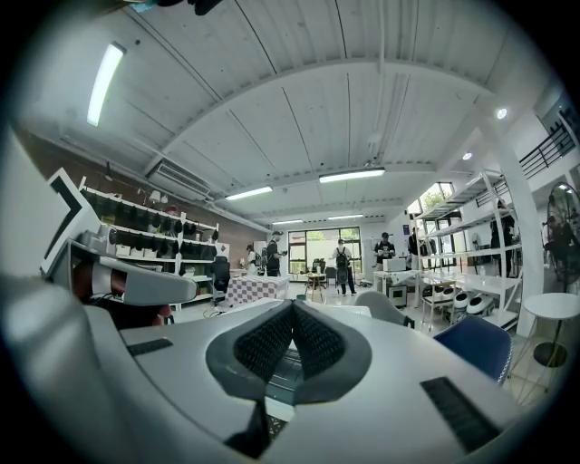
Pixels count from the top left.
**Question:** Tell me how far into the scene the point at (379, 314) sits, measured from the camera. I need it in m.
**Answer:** 0.947 m

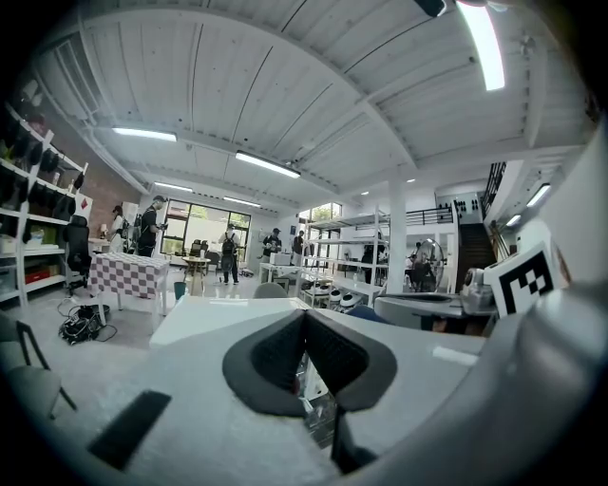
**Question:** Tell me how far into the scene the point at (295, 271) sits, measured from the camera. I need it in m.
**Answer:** 3.249 m

